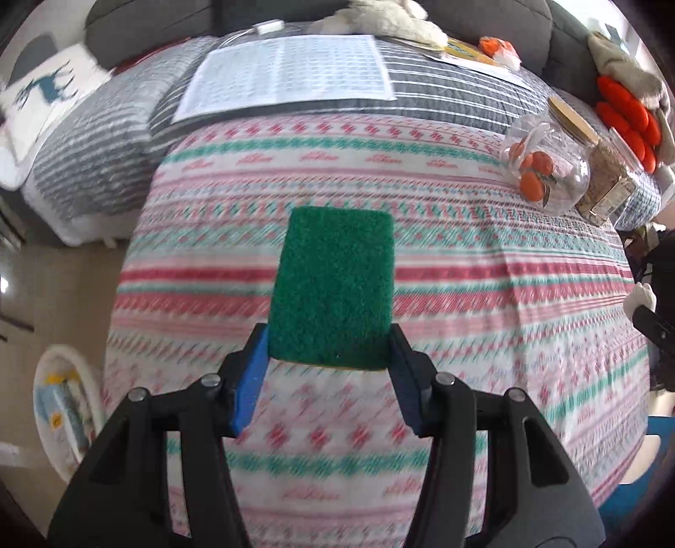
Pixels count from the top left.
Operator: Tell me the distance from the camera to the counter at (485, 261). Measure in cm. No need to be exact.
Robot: 21cm
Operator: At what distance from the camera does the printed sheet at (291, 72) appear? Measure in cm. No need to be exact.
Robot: 28cm
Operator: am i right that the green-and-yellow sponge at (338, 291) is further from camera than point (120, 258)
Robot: no
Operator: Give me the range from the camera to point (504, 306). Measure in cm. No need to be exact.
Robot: 19cm
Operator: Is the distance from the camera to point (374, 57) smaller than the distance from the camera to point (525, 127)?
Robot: no
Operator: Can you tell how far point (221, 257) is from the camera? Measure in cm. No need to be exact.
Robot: 21cm
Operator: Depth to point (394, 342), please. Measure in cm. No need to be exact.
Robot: 10cm
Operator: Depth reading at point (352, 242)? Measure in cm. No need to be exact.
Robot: 13cm
